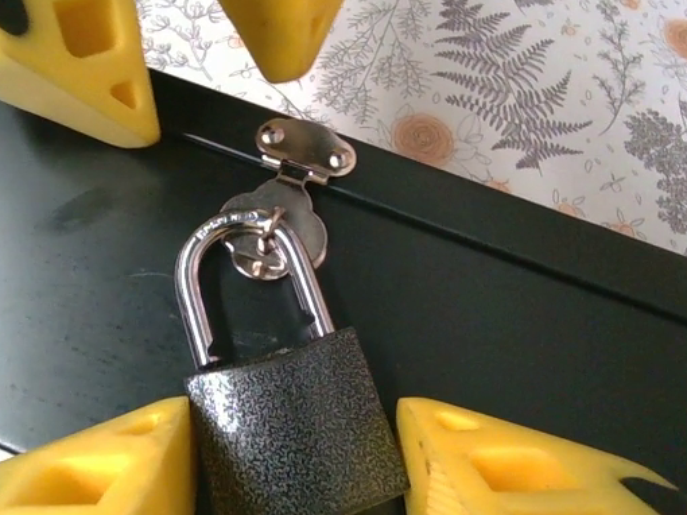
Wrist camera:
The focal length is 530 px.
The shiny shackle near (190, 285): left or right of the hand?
Left, no doubt.

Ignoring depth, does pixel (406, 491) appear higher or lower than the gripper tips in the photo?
Pixel (406, 491) is lower in the photo.

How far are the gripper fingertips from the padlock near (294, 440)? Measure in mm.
13 mm.

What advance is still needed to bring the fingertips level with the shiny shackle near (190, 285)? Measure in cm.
Estimated 1.5 cm.

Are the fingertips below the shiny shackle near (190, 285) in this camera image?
Yes.

